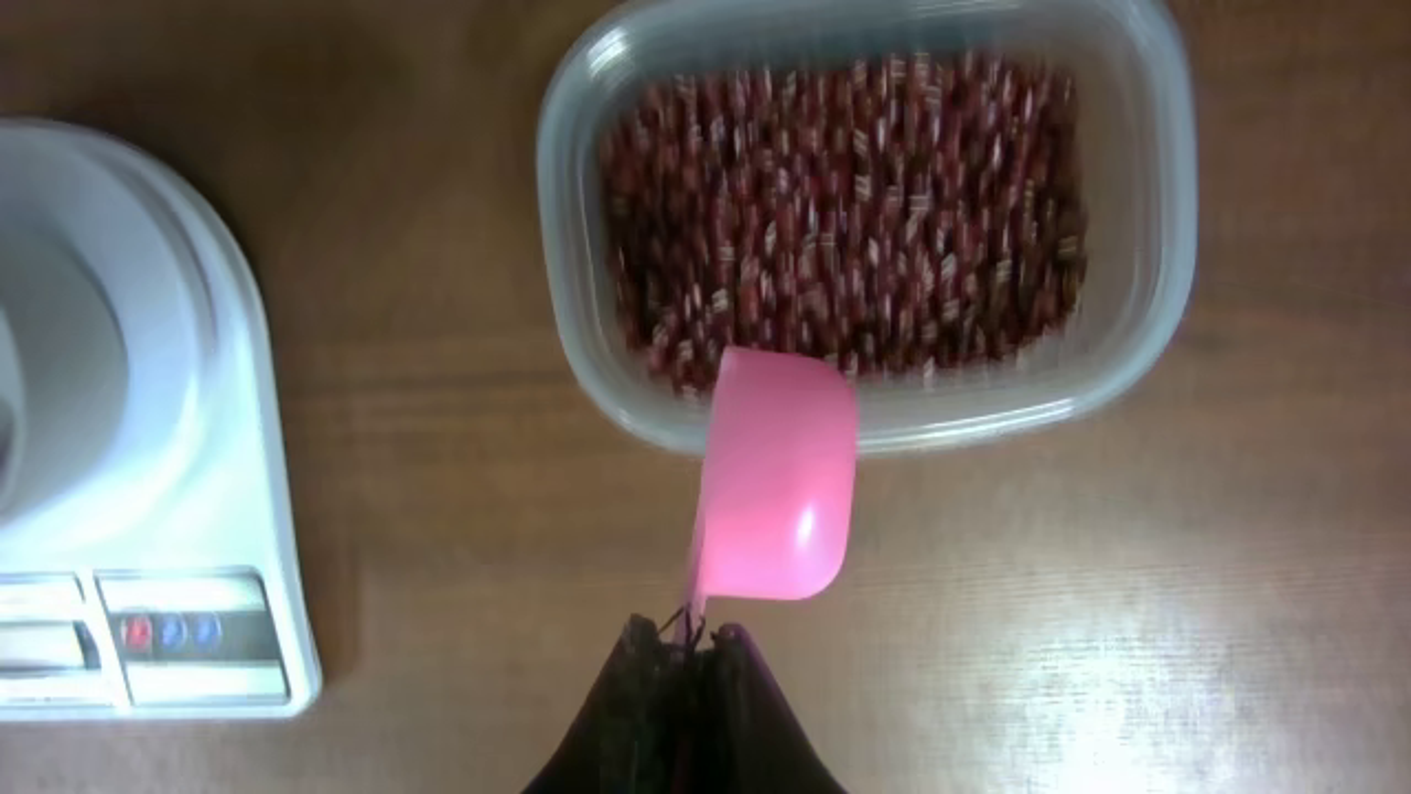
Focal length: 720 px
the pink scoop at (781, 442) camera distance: 0.106 metres.
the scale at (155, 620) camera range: 0.269 metres.
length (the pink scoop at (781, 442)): 0.038 metres.
